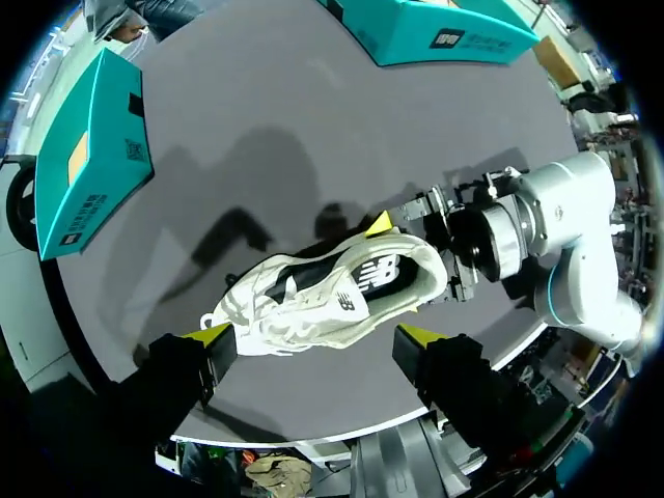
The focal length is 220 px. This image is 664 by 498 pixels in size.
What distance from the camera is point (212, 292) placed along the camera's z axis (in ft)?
0.967

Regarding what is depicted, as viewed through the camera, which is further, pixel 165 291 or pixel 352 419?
pixel 352 419

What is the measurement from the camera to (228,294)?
0.251 metres

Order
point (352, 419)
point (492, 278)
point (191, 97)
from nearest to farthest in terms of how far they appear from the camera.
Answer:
point (492, 278), point (191, 97), point (352, 419)

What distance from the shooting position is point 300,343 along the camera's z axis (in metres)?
0.200

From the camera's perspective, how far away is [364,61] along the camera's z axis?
24.0 cm

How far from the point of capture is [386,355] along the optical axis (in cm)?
31.1

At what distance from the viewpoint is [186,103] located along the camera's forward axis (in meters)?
0.246

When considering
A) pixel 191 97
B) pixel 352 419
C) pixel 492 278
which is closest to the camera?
pixel 492 278

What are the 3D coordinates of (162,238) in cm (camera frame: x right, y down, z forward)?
(-25.9, -1.6, 28.1)

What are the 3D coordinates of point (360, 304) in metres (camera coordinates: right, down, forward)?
(0.034, 0.052, 0.199)

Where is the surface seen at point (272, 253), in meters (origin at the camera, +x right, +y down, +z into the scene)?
(-0.069, 0.007, 0.285)

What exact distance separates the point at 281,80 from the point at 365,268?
287 millimetres

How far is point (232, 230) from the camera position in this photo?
11.05 inches

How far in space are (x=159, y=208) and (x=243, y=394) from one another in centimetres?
36.3

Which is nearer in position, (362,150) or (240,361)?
(362,150)

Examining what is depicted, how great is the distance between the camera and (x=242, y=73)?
0.241 m

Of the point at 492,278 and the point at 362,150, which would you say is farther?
the point at 362,150

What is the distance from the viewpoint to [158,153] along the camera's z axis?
0.850 feet

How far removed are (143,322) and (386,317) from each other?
44.0 centimetres

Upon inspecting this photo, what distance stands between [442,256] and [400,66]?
30.4 centimetres

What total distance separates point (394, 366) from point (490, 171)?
35.9 cm

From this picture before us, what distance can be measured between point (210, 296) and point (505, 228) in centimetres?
37.1
